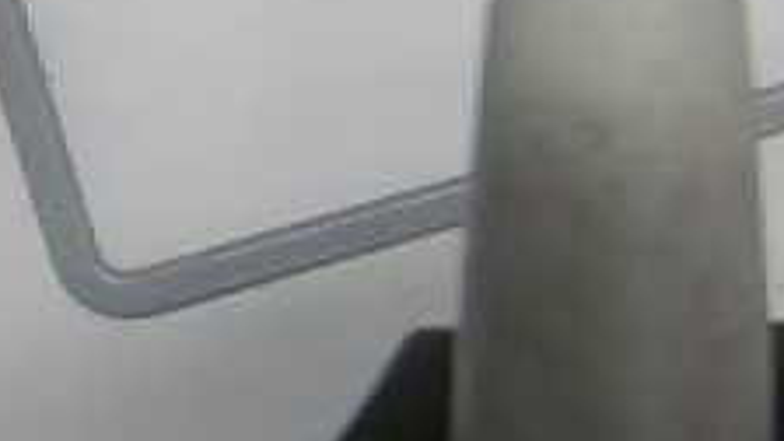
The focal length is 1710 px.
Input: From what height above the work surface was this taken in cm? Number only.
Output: 29.6
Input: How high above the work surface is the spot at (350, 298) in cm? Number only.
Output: 0.0
